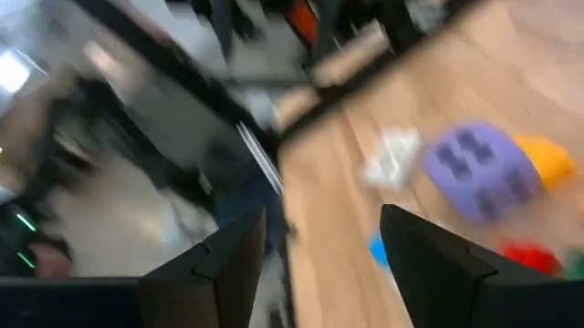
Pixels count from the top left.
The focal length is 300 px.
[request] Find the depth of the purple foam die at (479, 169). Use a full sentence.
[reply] The purple foam die at (479, 169) lies at roughly 11.0 in from the camera.
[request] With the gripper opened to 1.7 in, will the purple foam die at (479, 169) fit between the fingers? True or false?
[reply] False.
